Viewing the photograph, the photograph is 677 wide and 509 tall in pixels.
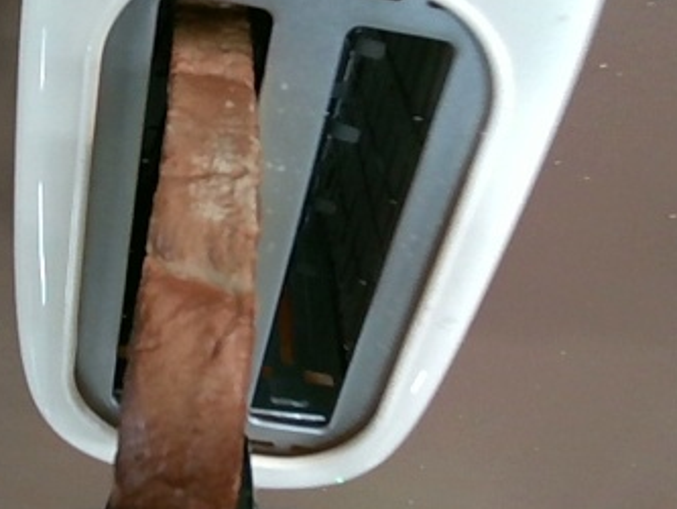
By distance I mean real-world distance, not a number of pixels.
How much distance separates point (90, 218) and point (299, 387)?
0.285ft

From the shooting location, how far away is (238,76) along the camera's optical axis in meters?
0.160

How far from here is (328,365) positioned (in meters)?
0.240

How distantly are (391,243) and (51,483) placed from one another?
385 millimetres

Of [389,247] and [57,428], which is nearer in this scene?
[389,247]

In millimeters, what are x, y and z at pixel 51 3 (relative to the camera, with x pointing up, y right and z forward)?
(53, -61, 157)

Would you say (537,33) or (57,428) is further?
(57,428)

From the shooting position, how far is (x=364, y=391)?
0.784 ft

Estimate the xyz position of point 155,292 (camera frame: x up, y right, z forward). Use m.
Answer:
(-0.006, -0.030, 0.126)

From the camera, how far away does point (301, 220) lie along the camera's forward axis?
204 millimetres

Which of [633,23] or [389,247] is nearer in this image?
[389,247]

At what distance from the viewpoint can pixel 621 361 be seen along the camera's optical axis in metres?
0.473

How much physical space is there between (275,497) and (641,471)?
23.1cm

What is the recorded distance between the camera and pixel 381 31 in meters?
0.177

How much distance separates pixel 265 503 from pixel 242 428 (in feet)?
1.415

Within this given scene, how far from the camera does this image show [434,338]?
0.733ft

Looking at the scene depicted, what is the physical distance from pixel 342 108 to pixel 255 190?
0.054 m

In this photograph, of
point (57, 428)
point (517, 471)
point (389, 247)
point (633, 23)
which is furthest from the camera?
point (517, 471)

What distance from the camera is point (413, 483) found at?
1.725 feet

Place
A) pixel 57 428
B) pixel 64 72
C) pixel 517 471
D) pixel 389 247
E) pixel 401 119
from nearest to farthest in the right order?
pixel 64 72 → pixel 401 119 → pixel 389 247 → pixel 57 428 → pixel 517 471

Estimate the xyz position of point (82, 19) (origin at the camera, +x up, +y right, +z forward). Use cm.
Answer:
(5.0, -5.4, 15.8)

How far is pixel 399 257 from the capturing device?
0.690 feet

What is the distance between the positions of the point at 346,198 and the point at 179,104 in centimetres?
6.3
